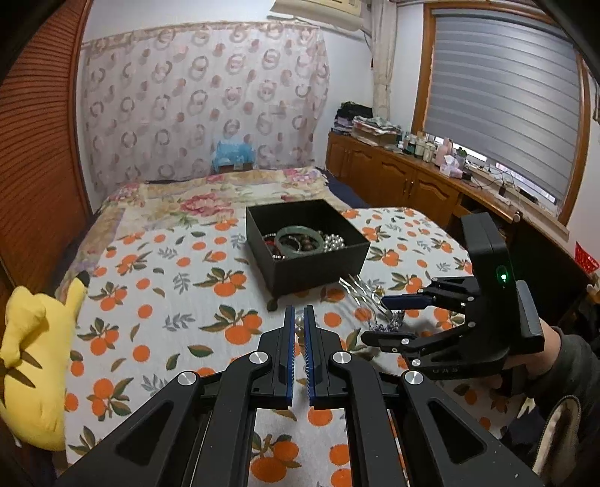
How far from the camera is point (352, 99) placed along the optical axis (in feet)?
6.784

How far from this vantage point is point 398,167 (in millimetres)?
1534

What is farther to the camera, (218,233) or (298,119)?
(298,119)

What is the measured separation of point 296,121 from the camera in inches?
78.86

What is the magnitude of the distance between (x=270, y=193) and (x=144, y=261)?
1.016 m

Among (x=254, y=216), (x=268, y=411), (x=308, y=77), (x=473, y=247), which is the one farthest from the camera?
(x=308, y=77)

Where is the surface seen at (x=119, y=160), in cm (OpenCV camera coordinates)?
(-159.3, -76.4, 148.0)

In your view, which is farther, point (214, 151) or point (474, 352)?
point (214, 151)

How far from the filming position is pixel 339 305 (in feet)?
0.878

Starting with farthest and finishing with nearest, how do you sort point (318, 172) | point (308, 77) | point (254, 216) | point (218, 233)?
1. point (308, 77)
2. point (318, 172)
3. point (218, 233)
4. point (254, 216)

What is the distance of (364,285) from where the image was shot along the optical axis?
0.300 meters

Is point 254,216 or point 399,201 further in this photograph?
point 399,201

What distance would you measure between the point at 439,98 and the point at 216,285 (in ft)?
7.173

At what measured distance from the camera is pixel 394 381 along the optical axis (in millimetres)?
68

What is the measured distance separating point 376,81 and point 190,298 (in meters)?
2.402

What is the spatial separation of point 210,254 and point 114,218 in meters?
0.907

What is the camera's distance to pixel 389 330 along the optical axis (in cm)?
24.2

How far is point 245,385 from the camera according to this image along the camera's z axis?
0.062m

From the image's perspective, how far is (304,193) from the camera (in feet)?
4.222

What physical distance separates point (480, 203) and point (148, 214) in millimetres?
1869

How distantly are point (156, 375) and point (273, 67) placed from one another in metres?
2.269

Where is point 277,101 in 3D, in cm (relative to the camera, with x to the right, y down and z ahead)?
(-20.6, -132.5, 184.3)

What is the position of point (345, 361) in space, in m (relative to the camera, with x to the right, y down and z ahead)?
(0.016, 0.042, 0.074)
